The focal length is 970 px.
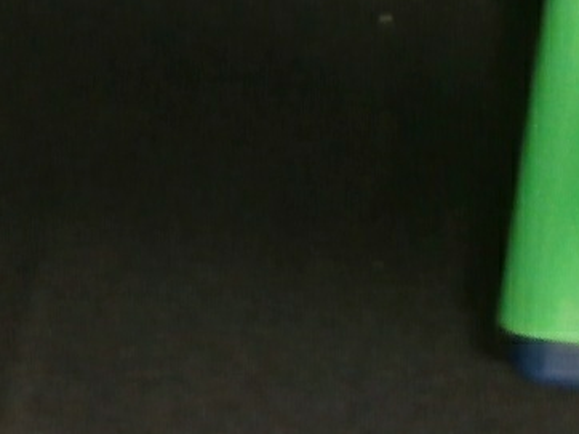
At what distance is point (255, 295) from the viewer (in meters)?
0.151

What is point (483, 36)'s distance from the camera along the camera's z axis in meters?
0.150

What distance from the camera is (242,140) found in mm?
150

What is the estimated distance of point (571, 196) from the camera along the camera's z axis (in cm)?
14.0

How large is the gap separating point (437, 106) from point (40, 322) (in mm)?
70

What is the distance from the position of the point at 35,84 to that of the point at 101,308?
3.6 centimetres

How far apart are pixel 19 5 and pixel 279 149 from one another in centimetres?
4.6

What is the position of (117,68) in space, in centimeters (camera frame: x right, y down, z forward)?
(-2.7, -2.3, 14.9)

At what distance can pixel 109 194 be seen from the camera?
0.150 metres

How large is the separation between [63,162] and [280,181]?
34mm

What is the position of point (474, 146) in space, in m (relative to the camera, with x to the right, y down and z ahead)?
(0.028, -0.011, 0.151)

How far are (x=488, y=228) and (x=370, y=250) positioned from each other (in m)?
0.018

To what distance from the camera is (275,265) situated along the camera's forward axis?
0.496ft

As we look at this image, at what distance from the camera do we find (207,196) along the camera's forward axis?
0.150 m

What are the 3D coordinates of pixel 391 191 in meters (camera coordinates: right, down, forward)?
(0.016, -0.004, 0.151)

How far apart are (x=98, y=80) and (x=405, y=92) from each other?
48mm

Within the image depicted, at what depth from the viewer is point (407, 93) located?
15.0 centimetres

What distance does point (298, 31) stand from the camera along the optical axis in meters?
0.149
